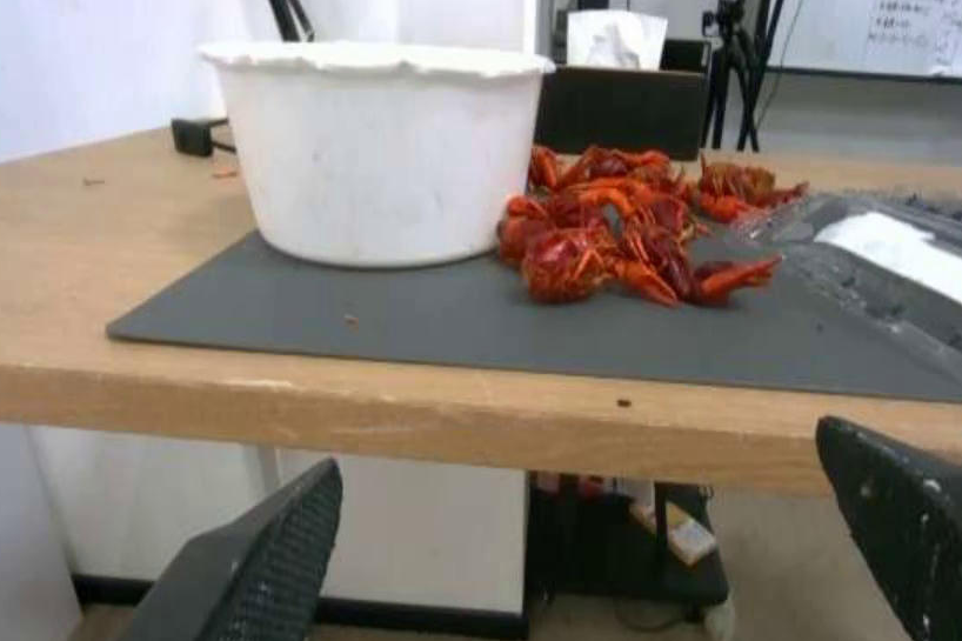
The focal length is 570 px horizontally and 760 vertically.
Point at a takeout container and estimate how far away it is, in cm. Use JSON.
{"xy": [385, 153], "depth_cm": 32.3}
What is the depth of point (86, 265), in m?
0.361
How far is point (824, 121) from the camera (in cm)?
261.1
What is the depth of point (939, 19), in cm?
226.4
